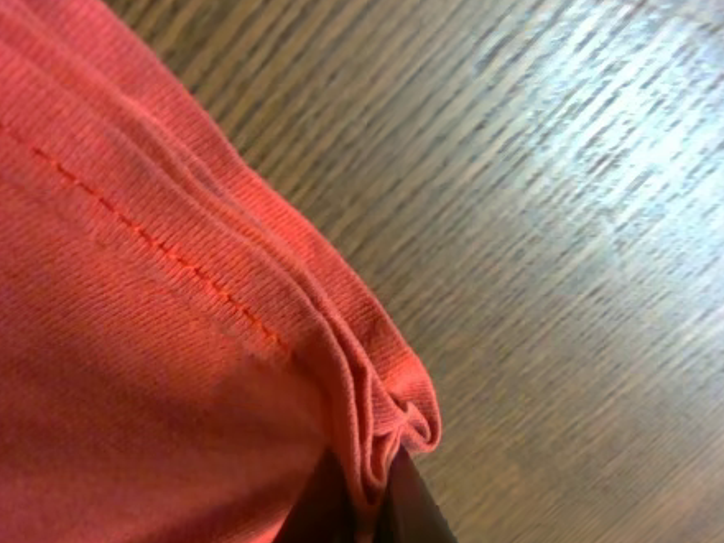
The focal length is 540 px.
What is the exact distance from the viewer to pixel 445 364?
0.101 m

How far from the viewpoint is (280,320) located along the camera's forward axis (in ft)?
0.287

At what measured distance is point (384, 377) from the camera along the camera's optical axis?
0.096m

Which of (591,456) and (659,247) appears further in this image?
(591,456)

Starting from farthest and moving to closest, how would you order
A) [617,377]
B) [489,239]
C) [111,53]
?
1. [617,377]
2. [489,239]
3. [111,53]

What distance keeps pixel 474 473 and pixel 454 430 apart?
0.014 m

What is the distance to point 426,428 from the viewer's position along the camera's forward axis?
4.15 inches

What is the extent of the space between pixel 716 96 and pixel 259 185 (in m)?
0.078

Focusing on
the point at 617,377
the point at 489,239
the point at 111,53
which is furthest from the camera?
the point at 617,377

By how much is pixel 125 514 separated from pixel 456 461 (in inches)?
2.60

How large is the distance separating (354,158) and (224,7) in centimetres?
2.7

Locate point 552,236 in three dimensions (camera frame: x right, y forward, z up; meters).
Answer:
(0.034, 0.095, 0.006)

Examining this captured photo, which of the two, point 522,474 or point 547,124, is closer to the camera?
point 547,124

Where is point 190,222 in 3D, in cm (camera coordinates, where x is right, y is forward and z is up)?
(-2.5, 7.8, 0.7)

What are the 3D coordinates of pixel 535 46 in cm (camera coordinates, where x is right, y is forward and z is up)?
(2.6, 8.0, 3.4)

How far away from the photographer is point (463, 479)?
0.116 m

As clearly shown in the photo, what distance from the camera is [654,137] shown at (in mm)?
91

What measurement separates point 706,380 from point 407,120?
0.312 ft

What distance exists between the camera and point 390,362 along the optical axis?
0.096m

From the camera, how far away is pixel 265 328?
8.8 centimetres

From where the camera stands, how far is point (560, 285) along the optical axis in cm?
10.0

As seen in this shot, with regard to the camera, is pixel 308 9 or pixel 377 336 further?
pixel 377 336

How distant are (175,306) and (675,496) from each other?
13.4 centimetres
